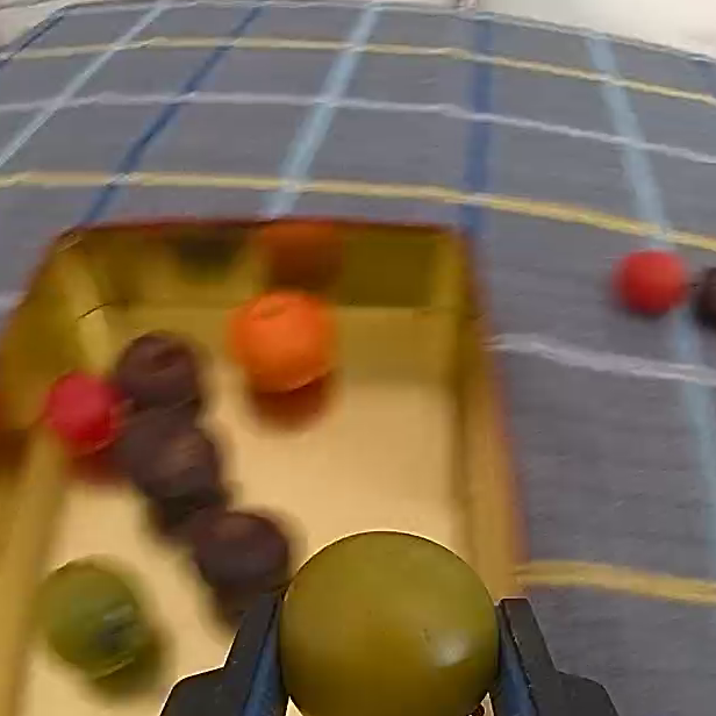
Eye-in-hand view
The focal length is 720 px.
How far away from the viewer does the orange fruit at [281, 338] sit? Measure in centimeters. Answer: 26.6 cm
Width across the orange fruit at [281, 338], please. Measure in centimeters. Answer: 4.1 cm
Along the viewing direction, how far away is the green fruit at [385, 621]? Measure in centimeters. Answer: 10.0 cm
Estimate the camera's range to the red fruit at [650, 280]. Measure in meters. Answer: 0.314 m
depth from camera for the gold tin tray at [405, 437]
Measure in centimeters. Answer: 27.7 cm
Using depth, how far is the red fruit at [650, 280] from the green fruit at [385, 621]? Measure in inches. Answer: 10.5 in
